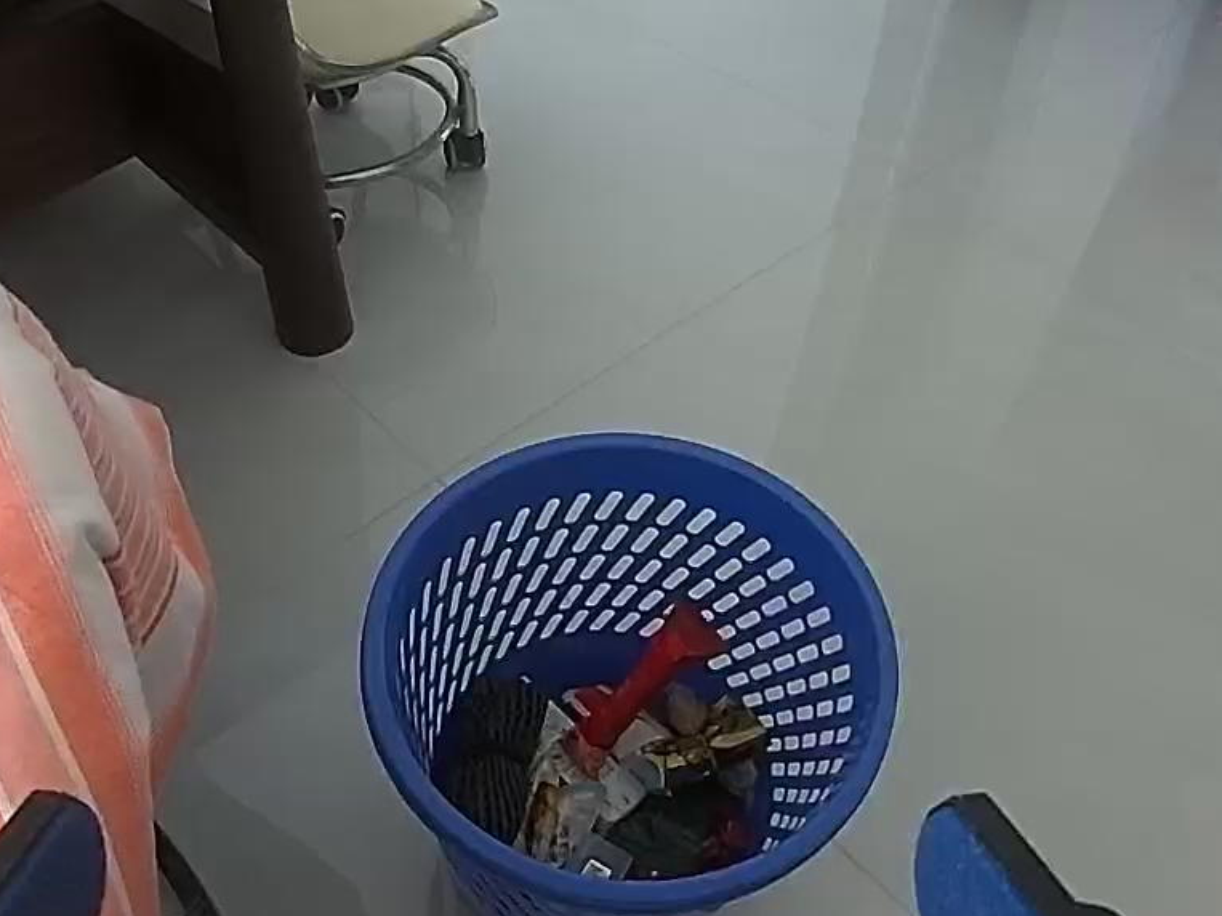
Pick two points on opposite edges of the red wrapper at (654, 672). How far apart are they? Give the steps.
Actual span ≈ 10.4 cm
Edge pixels: (586, 741), (705, 622)
Span in pixels = √((705 − 586)² + (741 − 622)²) = 168 px
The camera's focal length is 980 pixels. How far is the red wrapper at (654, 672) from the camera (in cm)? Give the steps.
Distance = focal length × actual span ÷ span in pixels = 980 × 10.4 ÷ 168 = 60.7 cm
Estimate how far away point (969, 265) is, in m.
1.049
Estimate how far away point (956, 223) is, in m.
1.101
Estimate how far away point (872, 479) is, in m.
0.839
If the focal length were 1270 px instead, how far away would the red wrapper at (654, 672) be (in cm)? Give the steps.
Distance = focal length × actual span ÷ span in pixels = 1270 × 10.4 ÷ 168 = 78.6 cm
